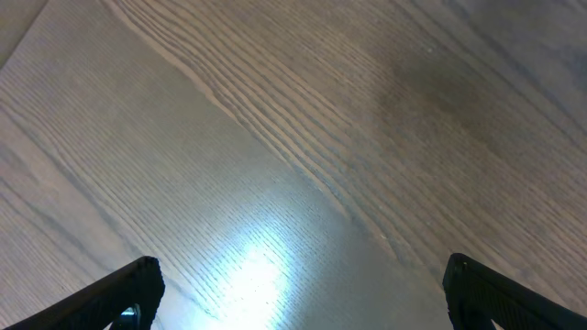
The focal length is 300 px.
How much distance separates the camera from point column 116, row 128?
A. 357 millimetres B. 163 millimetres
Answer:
A
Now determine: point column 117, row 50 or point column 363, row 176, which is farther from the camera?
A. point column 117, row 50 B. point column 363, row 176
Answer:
A
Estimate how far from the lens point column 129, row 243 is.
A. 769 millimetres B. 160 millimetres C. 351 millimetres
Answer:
C
